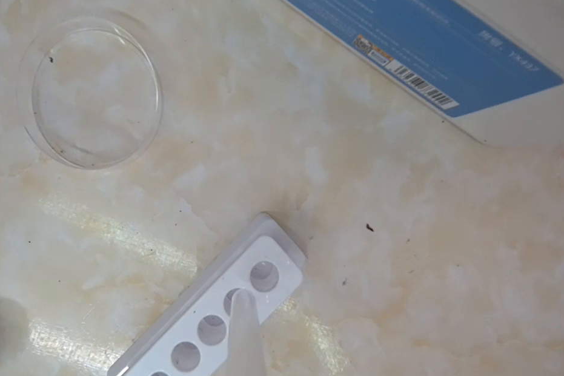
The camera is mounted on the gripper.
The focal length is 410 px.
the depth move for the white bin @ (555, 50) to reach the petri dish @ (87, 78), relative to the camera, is farther
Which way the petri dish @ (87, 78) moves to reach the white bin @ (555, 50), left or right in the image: right.
